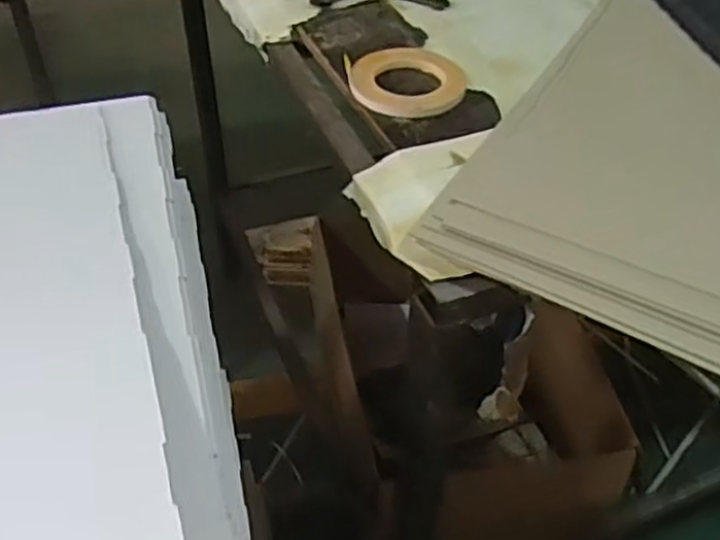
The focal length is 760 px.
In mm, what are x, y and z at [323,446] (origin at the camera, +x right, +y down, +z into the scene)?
(-67, 327, 1413)

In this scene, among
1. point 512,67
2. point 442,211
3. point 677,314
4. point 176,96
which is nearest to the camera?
point 677,314

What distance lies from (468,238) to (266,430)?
4.085 ft

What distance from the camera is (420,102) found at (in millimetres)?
811

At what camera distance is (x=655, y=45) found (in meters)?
0.866

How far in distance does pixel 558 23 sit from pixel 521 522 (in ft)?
2.846

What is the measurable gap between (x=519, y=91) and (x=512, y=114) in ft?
0.134

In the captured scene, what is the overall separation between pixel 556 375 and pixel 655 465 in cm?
37.7

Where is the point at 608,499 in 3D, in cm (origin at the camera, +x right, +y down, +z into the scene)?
(43.8, 40.5, 134.9)

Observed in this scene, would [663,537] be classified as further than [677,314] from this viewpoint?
Yes

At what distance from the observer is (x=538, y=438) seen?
157.1cm

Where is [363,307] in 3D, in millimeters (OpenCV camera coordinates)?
(8, 92, 1873)

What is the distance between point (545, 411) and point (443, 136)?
880mm

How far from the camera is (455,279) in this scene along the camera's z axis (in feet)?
2.097

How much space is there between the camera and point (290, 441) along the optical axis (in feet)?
5.364

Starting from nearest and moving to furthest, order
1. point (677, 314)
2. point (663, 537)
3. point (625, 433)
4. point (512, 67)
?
1. point (677, 314)
2. point (512, 67)
3. point (625, 433)
4. point (663, 537)

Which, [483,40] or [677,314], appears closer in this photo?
[677,314]

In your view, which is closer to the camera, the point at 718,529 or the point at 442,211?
the point at 442,211

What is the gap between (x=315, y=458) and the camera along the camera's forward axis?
1.418m

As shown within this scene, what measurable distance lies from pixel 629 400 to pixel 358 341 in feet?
2.100

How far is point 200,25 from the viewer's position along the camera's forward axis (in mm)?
1473

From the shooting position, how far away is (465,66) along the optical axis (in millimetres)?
878

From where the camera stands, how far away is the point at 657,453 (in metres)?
1.654
